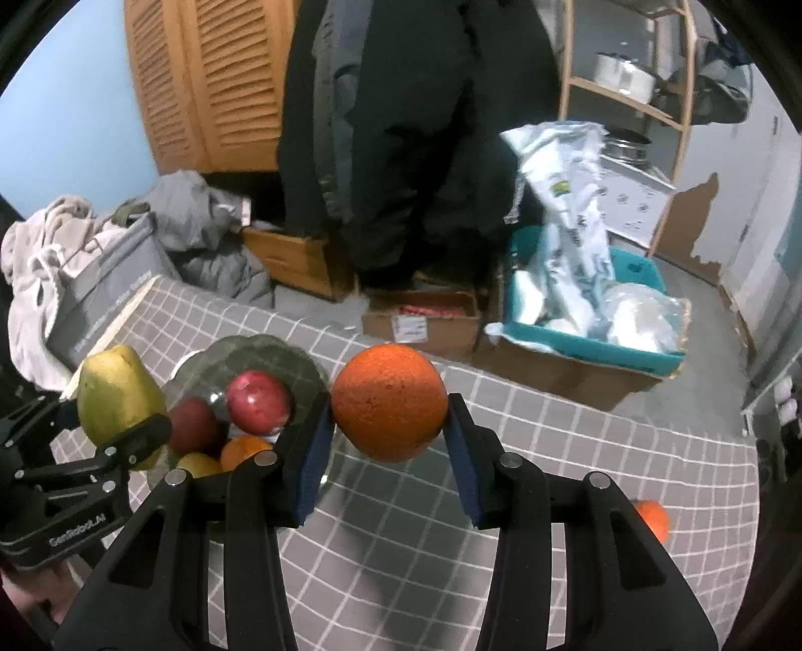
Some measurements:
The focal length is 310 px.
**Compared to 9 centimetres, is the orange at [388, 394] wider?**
No

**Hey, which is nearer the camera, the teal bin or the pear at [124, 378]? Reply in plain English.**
Looking at the teal bin and the pear at [124, 378], the camera sits closer to the pear.

